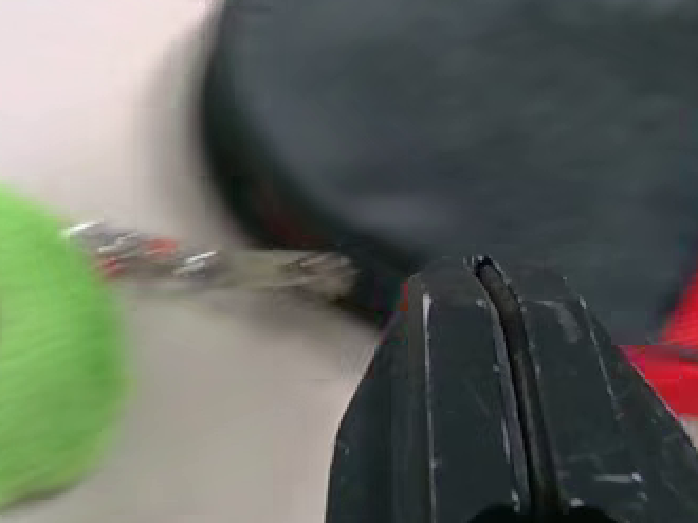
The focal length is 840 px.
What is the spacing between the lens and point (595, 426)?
66 mm

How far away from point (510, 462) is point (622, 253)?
0.14 m

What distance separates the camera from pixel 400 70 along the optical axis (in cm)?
21.8

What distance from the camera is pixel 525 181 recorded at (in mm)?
199

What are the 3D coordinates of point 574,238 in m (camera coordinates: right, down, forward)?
(0.052, -0.005, 0.190)

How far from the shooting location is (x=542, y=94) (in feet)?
0.71

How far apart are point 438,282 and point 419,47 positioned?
0.15 meters

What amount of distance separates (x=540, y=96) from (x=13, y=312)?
0.14m

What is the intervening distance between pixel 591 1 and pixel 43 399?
0.18m

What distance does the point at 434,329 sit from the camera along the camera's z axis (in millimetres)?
73

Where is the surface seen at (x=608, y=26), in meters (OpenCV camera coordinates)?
(0.076, -0.069, 0.237)

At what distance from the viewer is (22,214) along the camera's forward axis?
0.18 m

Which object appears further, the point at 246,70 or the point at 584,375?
the point at 246,70

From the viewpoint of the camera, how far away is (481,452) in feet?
0.21

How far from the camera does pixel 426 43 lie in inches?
8.87

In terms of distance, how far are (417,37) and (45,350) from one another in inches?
4.95

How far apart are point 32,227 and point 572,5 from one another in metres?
0.16

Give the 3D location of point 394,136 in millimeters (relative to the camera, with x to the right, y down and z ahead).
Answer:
(11, -31, 204)

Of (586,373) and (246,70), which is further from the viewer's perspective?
(246,70)

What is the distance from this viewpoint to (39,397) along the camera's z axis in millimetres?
161
